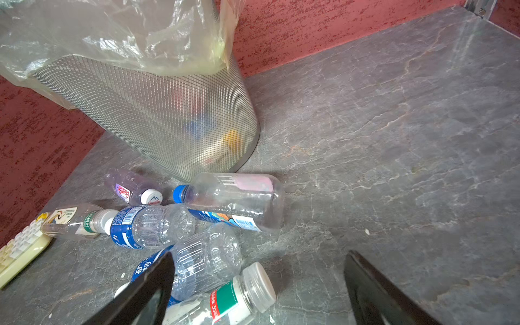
To drag the blue label at x=122, y=236 away from the bottle at x=241, y=200, should I pull it leftward in the picture? Answer in JSON.
Answer: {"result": "yes"}
With left and right reversed by mistake, which of the blue label at x=122, y=236 or the bottle at x=241, y=200 would be picked as 'the one on the left'? Answer in JSON.
Answer: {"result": "the bottle"}
